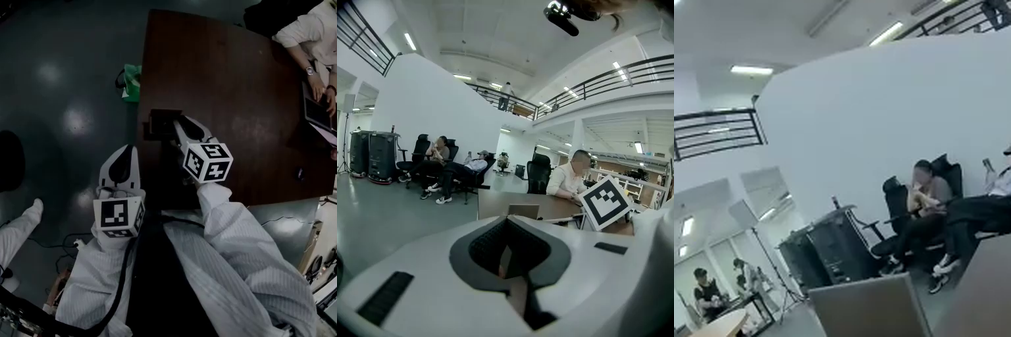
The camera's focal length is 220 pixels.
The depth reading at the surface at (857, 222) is 9.8 ft.
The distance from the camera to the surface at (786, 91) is 13.7 ft.
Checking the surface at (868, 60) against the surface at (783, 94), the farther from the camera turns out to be the surface at (783, 94).
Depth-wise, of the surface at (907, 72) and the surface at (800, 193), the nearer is the surface at (907, 72).
